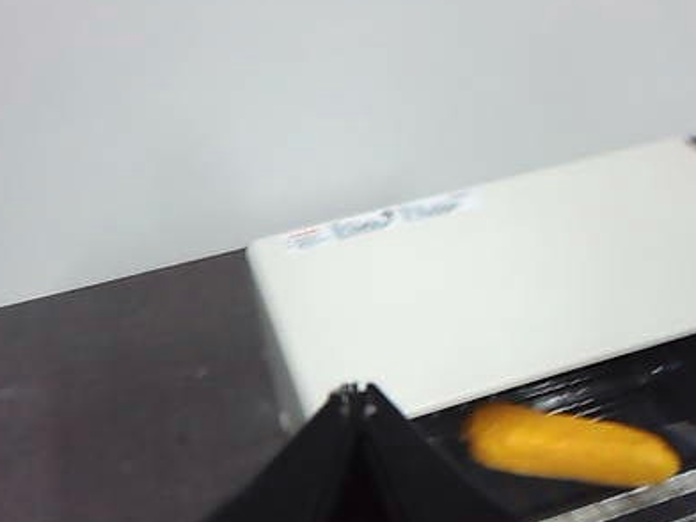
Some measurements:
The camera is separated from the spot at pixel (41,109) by 80.5 centimetres.
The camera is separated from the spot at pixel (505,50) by 91.0 centimetres.
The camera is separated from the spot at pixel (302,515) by 8.8 centimetres.
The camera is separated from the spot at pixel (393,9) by 84.8 centimetres.
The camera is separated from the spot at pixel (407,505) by 9.0 centimetres.
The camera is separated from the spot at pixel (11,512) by 66.5 centimetres.
